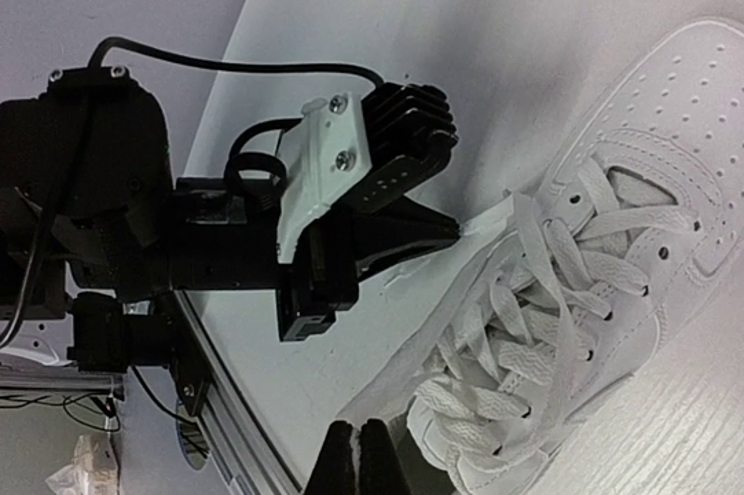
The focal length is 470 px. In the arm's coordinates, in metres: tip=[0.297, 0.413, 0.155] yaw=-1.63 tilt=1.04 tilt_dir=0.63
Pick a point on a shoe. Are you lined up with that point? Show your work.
Shoe: at (592, 268)
Going straight down, the gripper lands at: (490, 403)
Offset right in the image ≈ 0.026 m
Offset up in the image ≈ 0.039 m
Image right, in the arm's axes = (cos(yaw), sin(yaw)) = (cos(-1.63), sin(-1.63)) = (-0.059, -0.998)
Image up, in the arm's axes = (-sin(yaw), cos(yaw)) = (0.998, -0.059)
Move = offset right * image right + offset up * image up = 0.026 * (-0.059, -0.998) + 0.039 * (0.998, -0.059) = (0.037, -0.028) m
Target = tip + move = (0.297, 0.413) + (0.037, -0.028) = (0.334, 0.385) m
Distance to move = sqrt(0.037^2 + (-0.028)^2) = 0.046 m
Lined up (within 0.02 m)? 0.046 >= 0.02, so no
